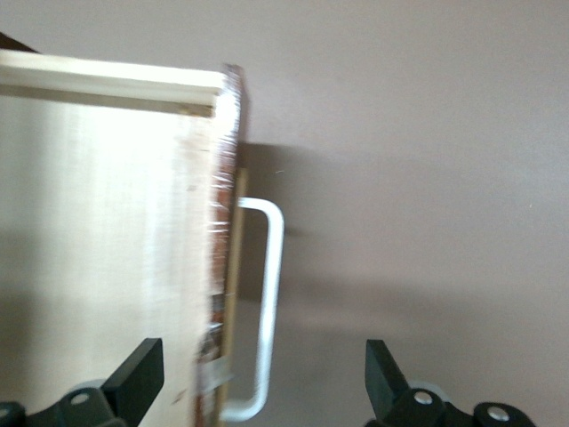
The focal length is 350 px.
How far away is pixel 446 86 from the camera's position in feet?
1.220

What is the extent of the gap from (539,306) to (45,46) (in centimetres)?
63.3

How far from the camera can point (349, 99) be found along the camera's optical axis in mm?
379

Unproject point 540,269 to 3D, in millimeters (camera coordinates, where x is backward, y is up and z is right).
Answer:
(-376, -57, 278)

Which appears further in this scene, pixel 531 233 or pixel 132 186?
pixel 531 233

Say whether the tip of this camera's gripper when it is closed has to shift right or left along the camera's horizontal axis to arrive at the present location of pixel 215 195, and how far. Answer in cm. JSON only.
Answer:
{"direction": "left", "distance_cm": 3.4}

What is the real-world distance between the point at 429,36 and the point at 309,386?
416mm

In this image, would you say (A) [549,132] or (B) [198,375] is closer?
(B) [198,375]

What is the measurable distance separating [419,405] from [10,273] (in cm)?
29.7

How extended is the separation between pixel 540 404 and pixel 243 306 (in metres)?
0.352

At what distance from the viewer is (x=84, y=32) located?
15.45 inches

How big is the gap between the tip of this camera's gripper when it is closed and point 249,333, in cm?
25.3

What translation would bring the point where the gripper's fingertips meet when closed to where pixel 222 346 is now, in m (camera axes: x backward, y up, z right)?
(-0.066, -0.024, -0.033)

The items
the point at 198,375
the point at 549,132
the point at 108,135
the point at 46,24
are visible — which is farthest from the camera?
the point at 46,24

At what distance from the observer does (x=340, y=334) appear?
396 millimetres

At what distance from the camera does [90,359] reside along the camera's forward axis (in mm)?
284

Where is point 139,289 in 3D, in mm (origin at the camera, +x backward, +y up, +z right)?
(-285, -60, -123)

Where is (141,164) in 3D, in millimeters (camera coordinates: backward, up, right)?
(-275, 43, -117)

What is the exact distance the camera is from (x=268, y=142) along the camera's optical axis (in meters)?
0.388

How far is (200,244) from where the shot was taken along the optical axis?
28.2cm

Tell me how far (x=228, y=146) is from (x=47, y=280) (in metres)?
0.190

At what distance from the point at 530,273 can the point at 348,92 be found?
0.283 m

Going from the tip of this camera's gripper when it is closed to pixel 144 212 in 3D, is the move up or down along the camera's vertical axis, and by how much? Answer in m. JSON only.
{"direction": "up", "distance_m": 0.066}

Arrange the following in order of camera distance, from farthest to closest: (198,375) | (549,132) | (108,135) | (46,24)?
1. (46,24)
2. (549,132)
3. (108,135)
4. (198,375)

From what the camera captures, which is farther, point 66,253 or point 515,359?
point 515,359

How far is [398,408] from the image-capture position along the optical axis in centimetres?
10.0

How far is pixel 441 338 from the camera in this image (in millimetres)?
388
